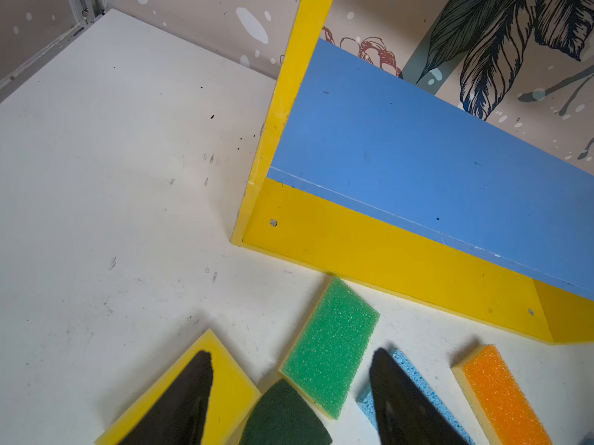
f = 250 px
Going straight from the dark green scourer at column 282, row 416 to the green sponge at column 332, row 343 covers 8cm.
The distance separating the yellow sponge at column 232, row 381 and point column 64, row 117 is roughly 34cm.
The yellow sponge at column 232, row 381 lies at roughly 21cm from the camera.
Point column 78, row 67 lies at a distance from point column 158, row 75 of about 10cm.
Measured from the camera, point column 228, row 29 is 44cm away.
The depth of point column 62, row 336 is 21cm.
